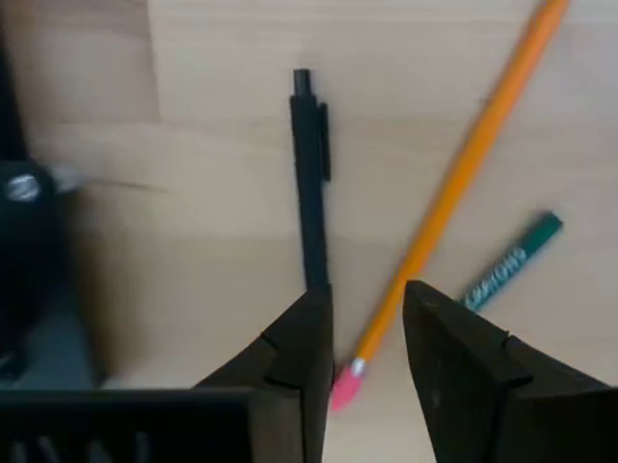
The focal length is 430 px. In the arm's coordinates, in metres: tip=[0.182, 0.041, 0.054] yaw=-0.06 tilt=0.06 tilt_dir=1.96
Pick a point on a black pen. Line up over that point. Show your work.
Black pen: at (310, 186)
Spot straight below the gripper: (355, 228)
Gap right in the image ≈ -0.017 m
Gap up in the image ≈ 0.018 m
Image right, in the arm's axes = (cos(yaw), sin(yaw)) = (cos(-0.06), sin(-0.06)) = (0.998, -0.060)
Image up, in the arm's axes = (-sin(yaw), cos(yaw)) = (0.060, 0.998)
Move = gap right × image right + gap up × image up = -0.017 × (0.998, -0.060) + 0.018 × (0.060, 0.998) = (-0.016, 0.019) m
Target = tip + move = (0.182, 0.041) + (-0.016, 0.019) = (0.166, 0.060) m
Length of the move = √((-0.016)² + 0.019²) = 0.025 m
Lined up already (within 0.02 m)? 0.025 ≥ 0.02, so no
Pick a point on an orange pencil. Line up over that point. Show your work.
Orange pencil: at (468, 160)
Spot straight below the gripper: (355, 228)
Gap right in the image ≈ 0.042 m
Gap up in the image ≈ 0.029 m
Image right, in the arm's axes = (cos(yaw), sin(yaw)) = (cos(-0.06), sin(-0.06)) = (0.998, -0.060)
Image up, in the arm's axes = (-sin(yaw), cos(yaw)) = (0.060, 0.998)
Move = gap right × image right + gap up × image up = 0.042 × (0.998, -0.060) + 0.029 × (0.060, 0.998) = (0.044, 0.026) m
Target = tip + move = (0.182, 0.041) + (0.044, 0.026) = (0.226, 0.067) m
Length of the move = √(0.044² + 0.026²) = 0.051 m
Lined up already (within 0.02 m)? 0.051 ≥ 0.02, so no
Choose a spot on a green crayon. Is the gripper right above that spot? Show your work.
Green crayon: at (510, 263)
Spot straight below the gripper: (355, 228)
Gap right in the image ≈ 0.064 m
Gap up in the image ≈ -0.013 m
Image right, in the arm's axes = (cos(yaw), sin(yaw)) = (cos(-0.06), sin(-0.06)) = (0.998, -0.060)
Image up, in the arm's axes = (-sin(yaw), cos(yaw)) = (0.060, 0.998)
Move = gap right × image right + gap up × image up = 0.064 × (0.998, -0.060) + (-0.013) × (0.060, 0.998) = (0.063, -0.017) m
Target = tip + move = (0.182, 0.041) + (0.063, -0.017) = (0.245, 0.024) m
Length of the move = √(0.063² + (-0.017)²) = 0.065 m
Lined up (within 0.02 m)? 0.065 ≥ 0.02, so no
